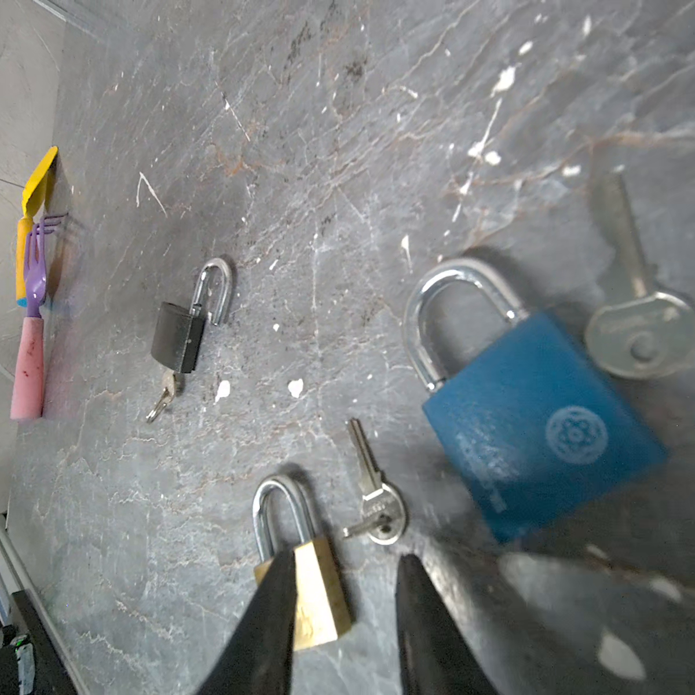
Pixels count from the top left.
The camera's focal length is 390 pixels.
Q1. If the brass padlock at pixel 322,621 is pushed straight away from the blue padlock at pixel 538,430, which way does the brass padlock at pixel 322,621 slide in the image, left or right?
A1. Left

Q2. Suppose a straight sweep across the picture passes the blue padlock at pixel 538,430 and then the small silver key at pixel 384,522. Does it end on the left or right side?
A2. Left

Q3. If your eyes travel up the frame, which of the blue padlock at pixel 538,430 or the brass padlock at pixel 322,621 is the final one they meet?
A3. The blue padlock

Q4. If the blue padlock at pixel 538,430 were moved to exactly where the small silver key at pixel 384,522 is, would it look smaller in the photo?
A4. Yes

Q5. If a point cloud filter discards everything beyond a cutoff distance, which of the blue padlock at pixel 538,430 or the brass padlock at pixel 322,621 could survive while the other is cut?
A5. The blue padlock

